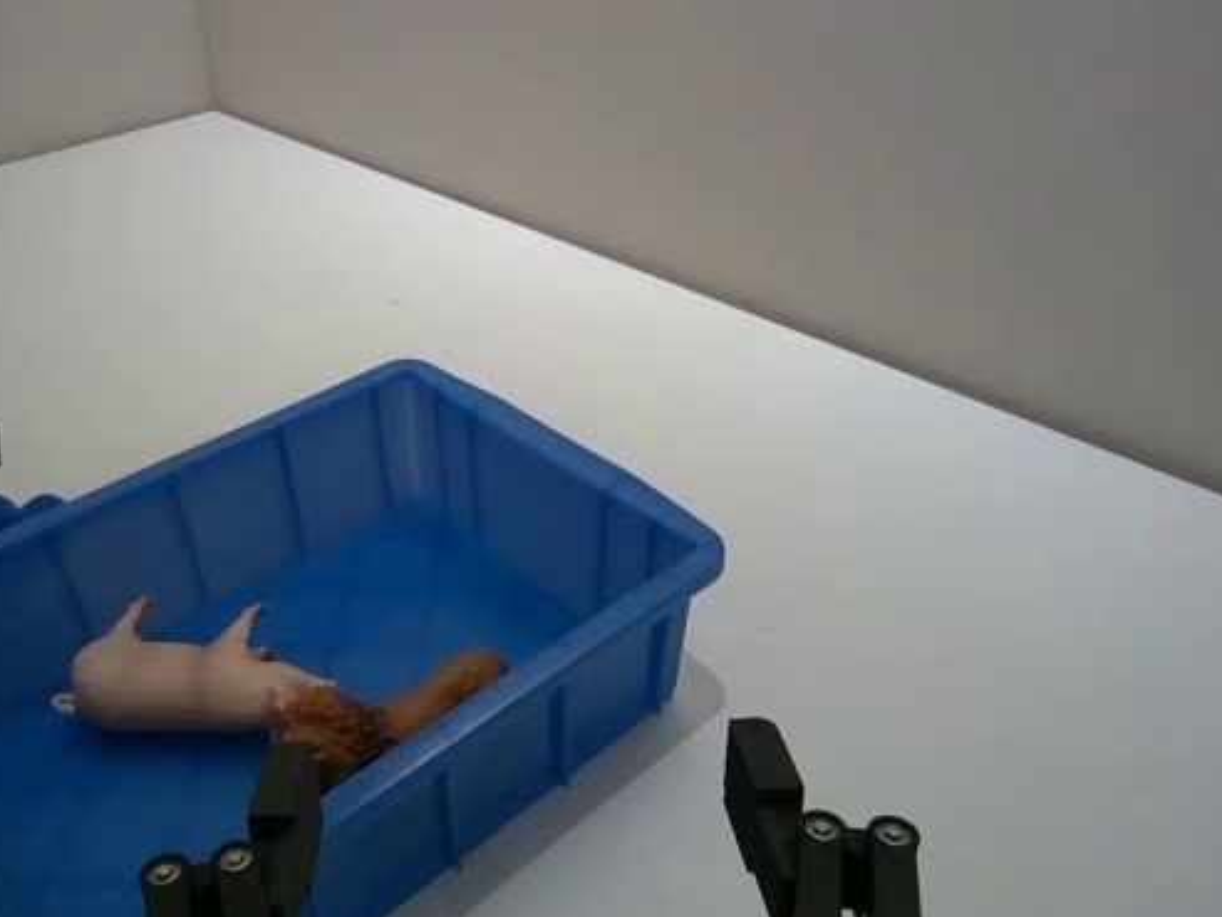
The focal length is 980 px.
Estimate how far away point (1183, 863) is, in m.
0.30
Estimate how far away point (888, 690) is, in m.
0.36
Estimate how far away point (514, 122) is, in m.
0.68
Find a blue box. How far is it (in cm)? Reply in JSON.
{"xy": [407, 521], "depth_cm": 44.1}
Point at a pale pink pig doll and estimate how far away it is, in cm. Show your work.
Pixel: (137, 682)
Endpoints: (75, 659), (313, 675)
Apparent size = sqrt((313 - 75)**2 + (675 - 659)**2) = 239 px
Real size ~ 8.4 cm
Depth = focal length * real size / apparent size = 980 * 8.4 / 239 = 34.4 cm
